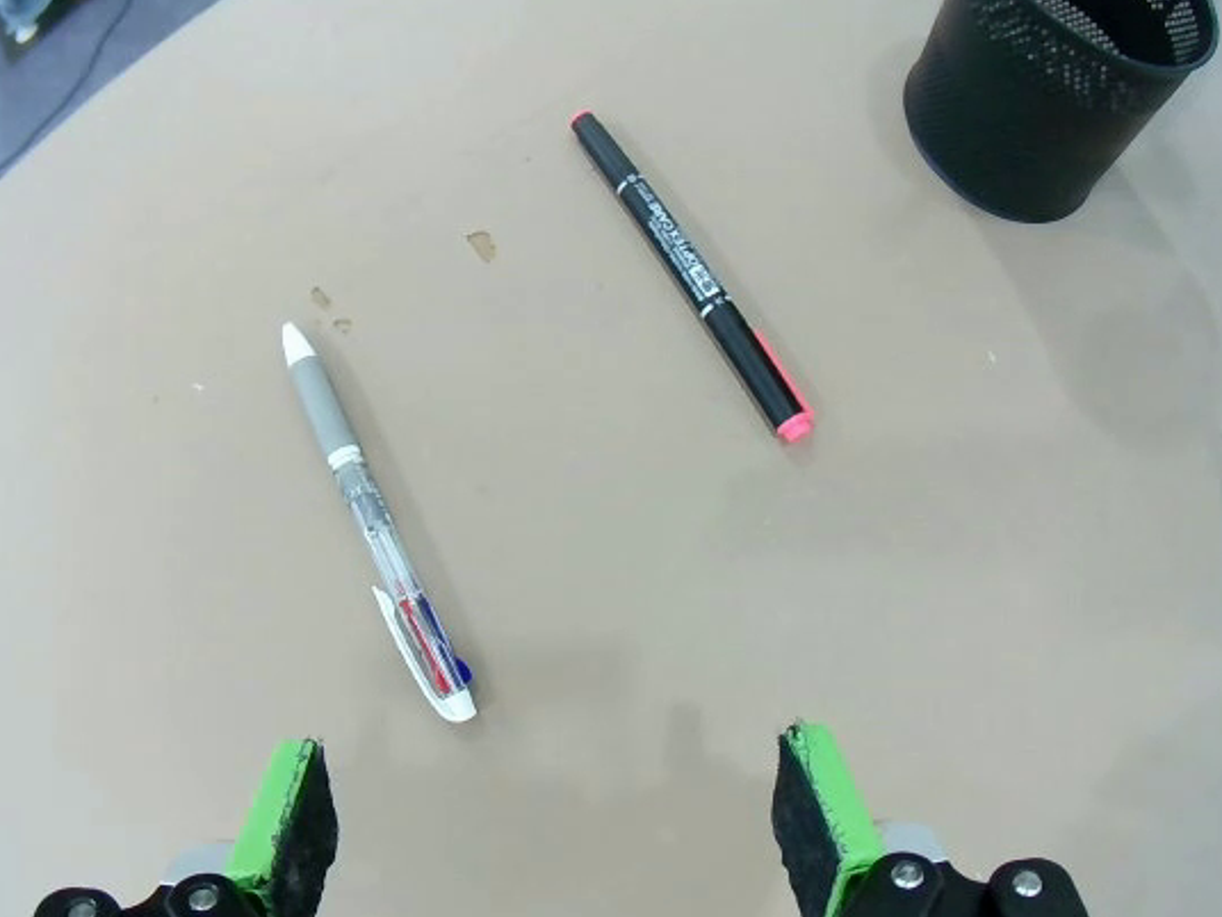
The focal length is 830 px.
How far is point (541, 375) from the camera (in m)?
0.26
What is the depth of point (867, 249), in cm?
24.7
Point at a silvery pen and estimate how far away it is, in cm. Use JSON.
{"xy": [377, 530], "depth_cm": 25.4}
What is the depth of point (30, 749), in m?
0.27
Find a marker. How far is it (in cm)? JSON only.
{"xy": [689, 272], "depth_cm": 24.8}
